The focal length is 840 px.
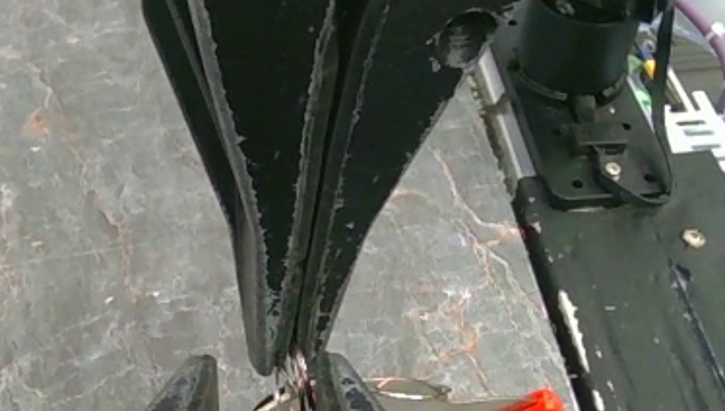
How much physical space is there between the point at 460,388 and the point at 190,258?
15.3 cm

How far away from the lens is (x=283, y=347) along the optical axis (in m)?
0.150

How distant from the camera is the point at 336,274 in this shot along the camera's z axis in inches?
5.47

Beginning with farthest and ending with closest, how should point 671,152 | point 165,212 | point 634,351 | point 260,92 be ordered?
point 671,152 > point 165,212 > point 634,351 > point 260,92

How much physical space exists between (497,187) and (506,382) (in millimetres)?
123

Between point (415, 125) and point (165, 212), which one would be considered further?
point (165, 212)

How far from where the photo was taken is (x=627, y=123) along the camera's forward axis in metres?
0.497

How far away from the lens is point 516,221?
1.555 ft

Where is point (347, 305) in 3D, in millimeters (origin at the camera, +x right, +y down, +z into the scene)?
(-8, 50, 419)

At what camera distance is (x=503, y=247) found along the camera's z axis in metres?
0.448

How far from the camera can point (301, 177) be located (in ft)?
0.401

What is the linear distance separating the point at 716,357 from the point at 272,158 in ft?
1.145

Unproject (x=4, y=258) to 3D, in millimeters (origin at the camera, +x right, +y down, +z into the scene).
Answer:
(-190, 28, 428)

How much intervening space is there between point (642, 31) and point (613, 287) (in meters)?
0.203

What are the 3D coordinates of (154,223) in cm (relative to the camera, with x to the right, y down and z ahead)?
(-11.4, 1.0, 44.7)

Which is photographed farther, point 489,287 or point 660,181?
point 660,181

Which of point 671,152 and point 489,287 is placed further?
point 671,152

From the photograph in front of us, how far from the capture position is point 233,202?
0.154 metres

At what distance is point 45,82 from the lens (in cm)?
51.8

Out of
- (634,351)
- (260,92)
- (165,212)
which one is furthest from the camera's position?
(165,212)

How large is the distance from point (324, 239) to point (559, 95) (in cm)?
39.3

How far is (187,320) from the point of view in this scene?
40.8 centimetres

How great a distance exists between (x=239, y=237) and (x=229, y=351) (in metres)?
0.259
